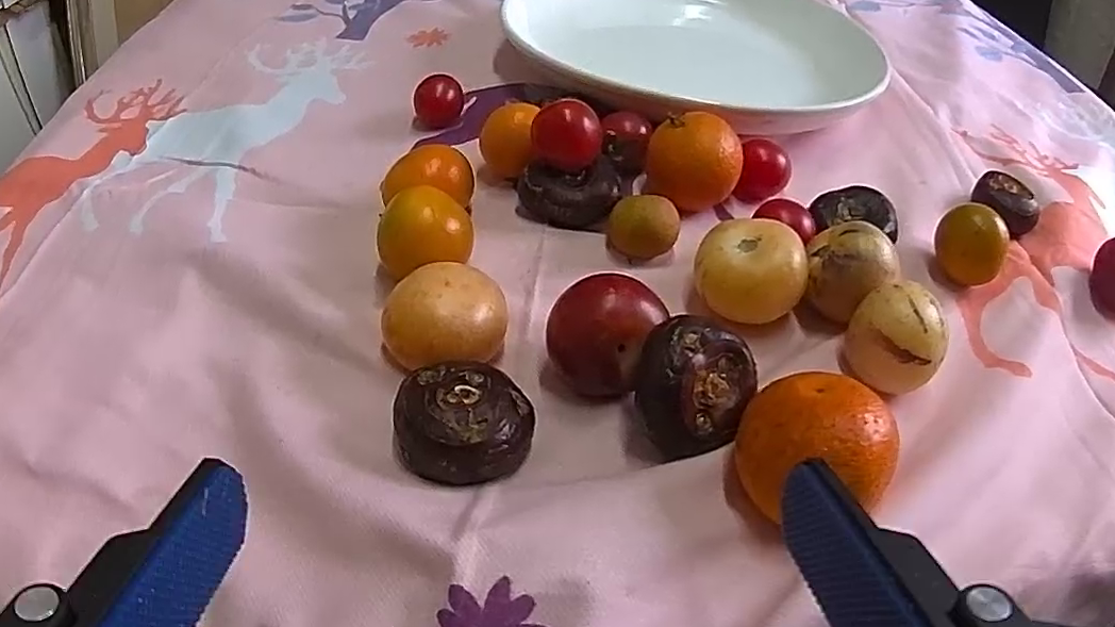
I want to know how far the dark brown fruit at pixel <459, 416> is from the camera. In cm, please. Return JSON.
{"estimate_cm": 18.6}
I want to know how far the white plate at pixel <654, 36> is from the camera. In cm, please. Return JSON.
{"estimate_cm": 43.3}
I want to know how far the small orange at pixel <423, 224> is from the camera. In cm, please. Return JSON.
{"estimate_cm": 24.4}
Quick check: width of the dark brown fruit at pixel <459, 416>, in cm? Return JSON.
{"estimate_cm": 4.2}
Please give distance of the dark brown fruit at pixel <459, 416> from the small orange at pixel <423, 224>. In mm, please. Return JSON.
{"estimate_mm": 86}
